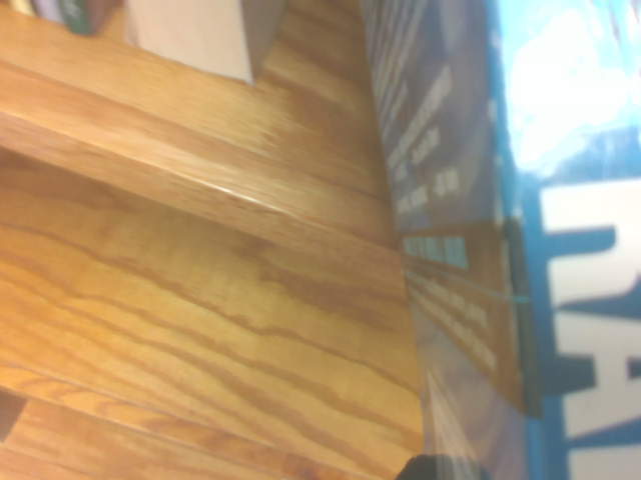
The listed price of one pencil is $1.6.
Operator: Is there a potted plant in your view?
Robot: No
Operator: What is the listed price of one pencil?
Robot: $1.6
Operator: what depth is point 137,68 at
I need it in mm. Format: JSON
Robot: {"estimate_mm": 206}
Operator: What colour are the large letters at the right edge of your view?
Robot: White
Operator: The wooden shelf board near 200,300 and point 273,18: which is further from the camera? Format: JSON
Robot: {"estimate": "wooden shelf board near 200,300"}
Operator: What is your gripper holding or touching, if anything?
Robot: Can't tell; only a small dark tip shows, by the blue printed item
